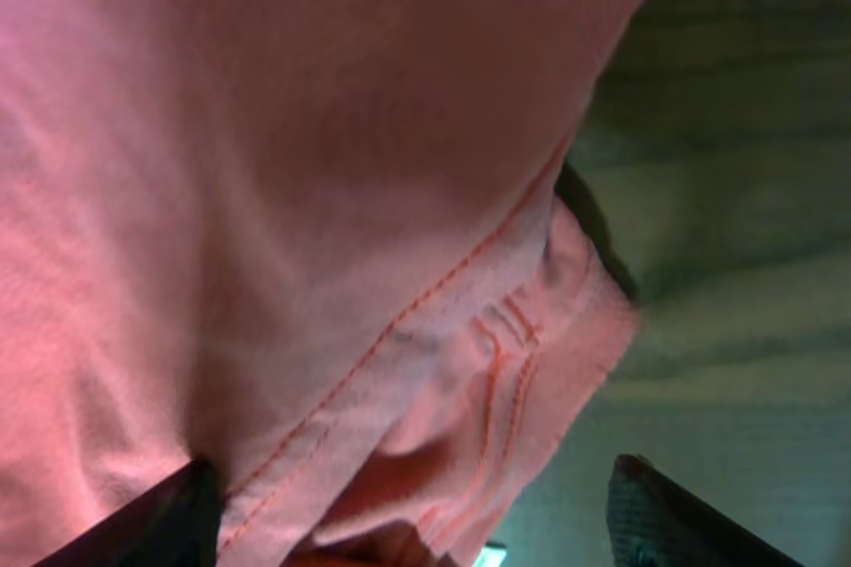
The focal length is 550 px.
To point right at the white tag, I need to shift 2.3 cm right and 6.9 cm down.
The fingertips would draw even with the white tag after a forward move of 4.4 cm.
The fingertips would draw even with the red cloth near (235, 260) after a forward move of 2.4 cm.
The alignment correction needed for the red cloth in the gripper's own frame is 3.2 cm left and 3.6 cm up.
